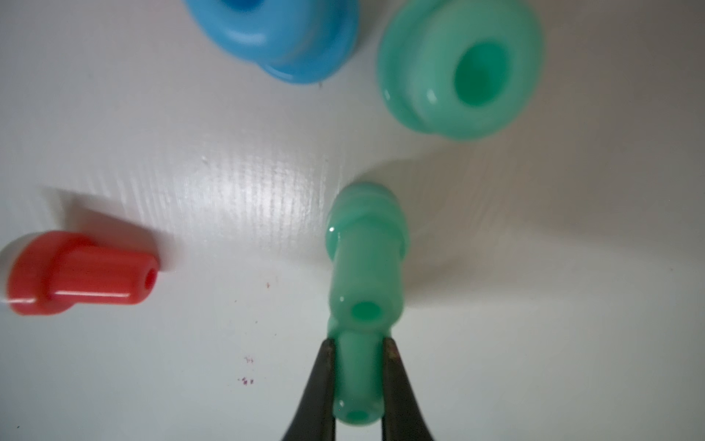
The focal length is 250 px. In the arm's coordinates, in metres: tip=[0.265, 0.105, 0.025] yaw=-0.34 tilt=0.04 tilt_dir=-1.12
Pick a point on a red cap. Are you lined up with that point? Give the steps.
Red cap: pixel (64, 271)
Spot straight below the gripper: (358, 309)
Offset right in the picture ~ -0.096 m
Offset up in the picture ~ 0.036 m
Picture right, in the arm's axes = (cos(yaw), sin(yaw)) = (cos(-0.34), sin(-0.34)) = (0.943, -0.333)
Picture up, in the arm's axes = (-sin(yaw), cos(yaw)) = (0.333, 0.943)
Move = offset right * picture right + offset up * picture up = -0.096 * (0.943, -0.333) + 0.036 * (0.333, 0.943) = (-0.079, 0.066) m
Target = tip + move = (0.265, 0.105) + (-0.079, 0.066) = (0.186, 0.171) m
Length of the move = sqrt((-0.079)**2 + 0.066**2) = 0.103 m
Lined up (within 0.02 m)? 0.103 >= 0.02, so no
